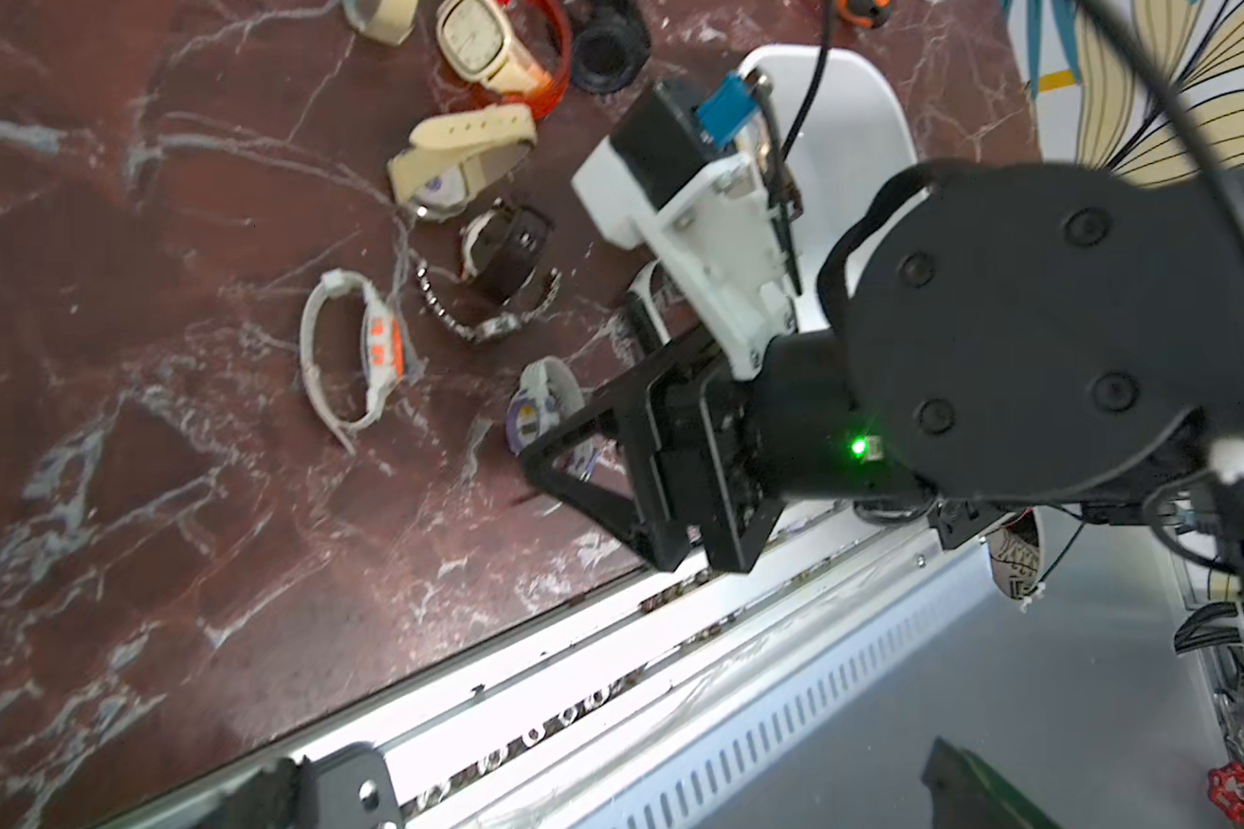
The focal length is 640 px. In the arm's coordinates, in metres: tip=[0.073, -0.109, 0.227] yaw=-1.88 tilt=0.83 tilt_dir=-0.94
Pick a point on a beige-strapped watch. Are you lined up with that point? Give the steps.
Beige-strapped watch: at (466, 150)
Going straight down, the gripper lands at: (347, 620)
Offset right in the picture: about 0.029 m
Offset up in the picture: about 0.194 m
Picture right, in the arm's axes = (cos(yaw), sin(yaw)) = (cos(-1.88), sin(-1.88)) = (-0.304, -0.953)
Picture up, in the arm's axes = (-sin(yaw), cos(yaw)) = (0.953, -0.304)
Move = offset right * picture right + offset up * picture up = 0.029 * (-0.304, -0.953) + 0.194 * (0.953, -0.304) = (0.176, -0.087) m
Target = tip + move = (0.073, -0.109) + (0.176, -0.087) = (0.249, -0.196) m
Distance to move = sqrt(0.176^2 + (-0.087)^2) = 0.196 m
Lined up (within 0.02 m)? 0.196 >= 0.02, so no
